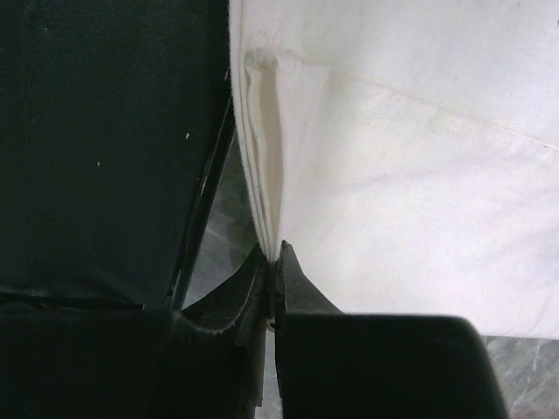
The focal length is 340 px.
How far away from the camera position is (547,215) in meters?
0.178

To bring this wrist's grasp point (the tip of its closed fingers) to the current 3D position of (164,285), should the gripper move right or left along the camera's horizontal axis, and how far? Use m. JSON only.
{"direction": "left", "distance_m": 0.054}

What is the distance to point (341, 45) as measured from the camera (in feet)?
0.403

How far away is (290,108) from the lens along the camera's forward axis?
0.131 meters

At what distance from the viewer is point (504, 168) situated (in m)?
0.160

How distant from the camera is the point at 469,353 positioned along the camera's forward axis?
31 mm

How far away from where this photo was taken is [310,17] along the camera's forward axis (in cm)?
11.7

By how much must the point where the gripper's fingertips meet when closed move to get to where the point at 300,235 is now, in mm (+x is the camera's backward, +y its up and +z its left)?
(-13, 6, -12)

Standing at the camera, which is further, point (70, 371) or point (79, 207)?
point (79, 207)

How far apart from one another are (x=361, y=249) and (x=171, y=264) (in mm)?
92

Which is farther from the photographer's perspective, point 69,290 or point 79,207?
point 69,290

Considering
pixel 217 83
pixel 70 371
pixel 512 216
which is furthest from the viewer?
pixel 512 216

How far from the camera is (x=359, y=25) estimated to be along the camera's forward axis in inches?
4.73

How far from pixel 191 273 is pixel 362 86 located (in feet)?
0.374

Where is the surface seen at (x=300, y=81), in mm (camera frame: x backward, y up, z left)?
(-127, 47, -5)

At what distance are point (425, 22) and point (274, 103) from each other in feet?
0.202

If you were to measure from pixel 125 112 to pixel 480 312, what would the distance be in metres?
0.219

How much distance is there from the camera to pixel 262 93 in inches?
4.99

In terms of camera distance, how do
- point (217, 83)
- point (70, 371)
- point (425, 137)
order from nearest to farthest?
1. point (70, 371)
2. point (217, 83)
3. point (425, 137)

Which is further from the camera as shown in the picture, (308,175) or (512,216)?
(512,216)

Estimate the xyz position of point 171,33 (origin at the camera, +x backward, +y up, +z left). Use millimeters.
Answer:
(-114, 58, 38)

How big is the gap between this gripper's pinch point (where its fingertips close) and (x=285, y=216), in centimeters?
1.7

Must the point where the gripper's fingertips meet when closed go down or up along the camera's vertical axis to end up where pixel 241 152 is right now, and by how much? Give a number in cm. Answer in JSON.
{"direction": "up", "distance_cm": 4.0}

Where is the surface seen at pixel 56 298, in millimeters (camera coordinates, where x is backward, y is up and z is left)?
(-159, -43, 108)

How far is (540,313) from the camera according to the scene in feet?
0.714
